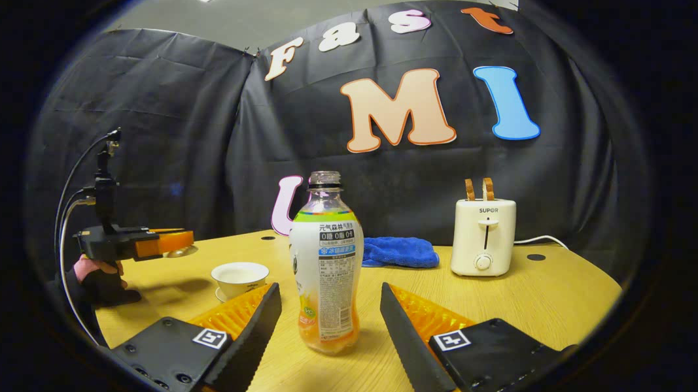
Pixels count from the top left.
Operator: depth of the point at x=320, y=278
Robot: 16.6 cm
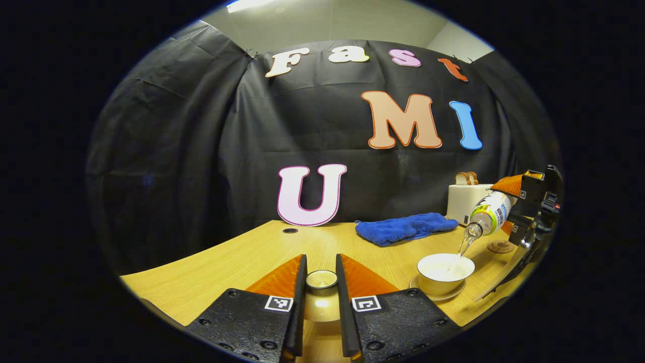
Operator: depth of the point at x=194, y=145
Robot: 56.2 cm
